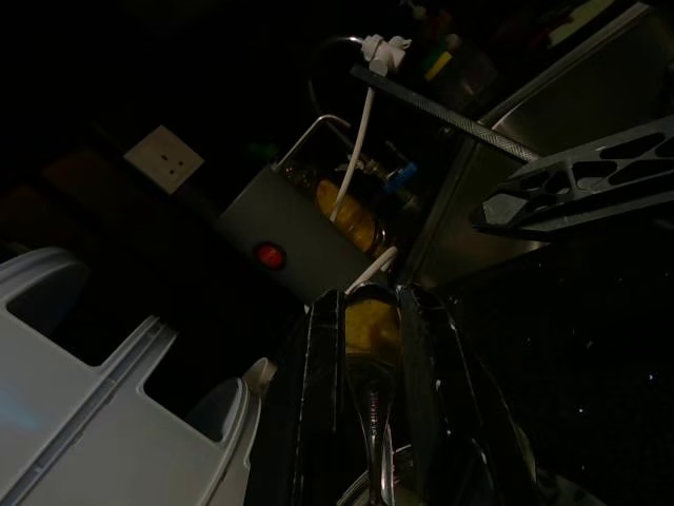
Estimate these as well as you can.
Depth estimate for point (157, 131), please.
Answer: ~62.8 cm
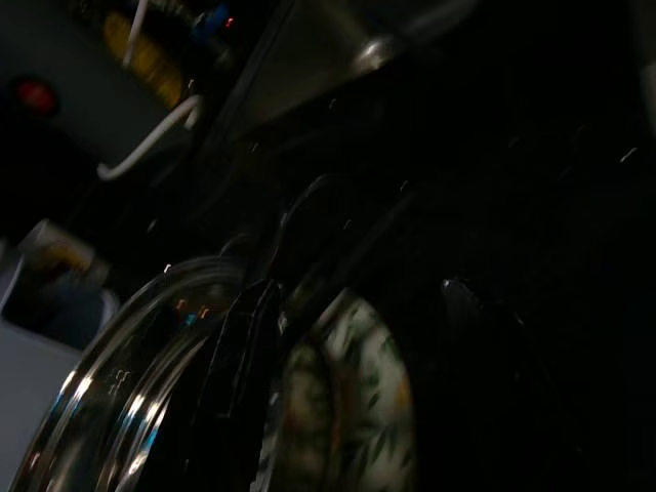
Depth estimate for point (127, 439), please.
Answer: ~22.5 cm
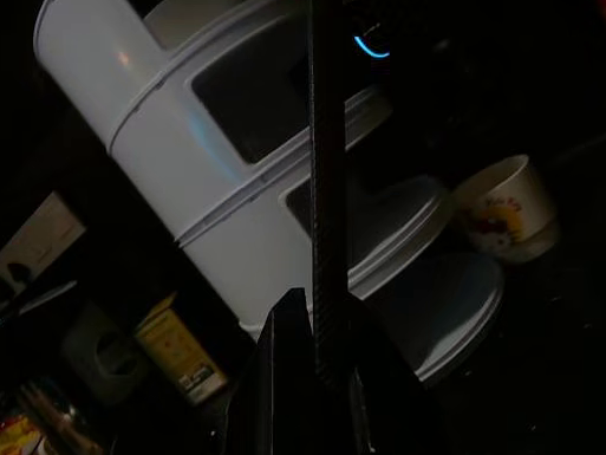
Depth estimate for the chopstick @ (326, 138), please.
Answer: ~8.0 cm
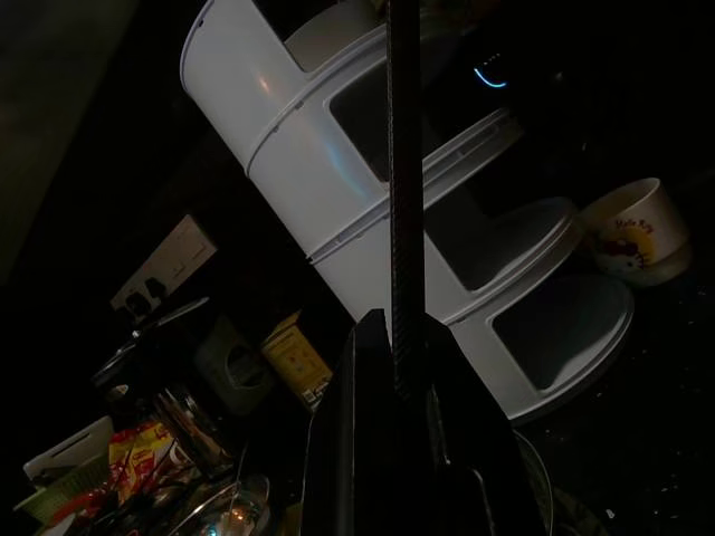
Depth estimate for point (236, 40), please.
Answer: ~35.3 cm
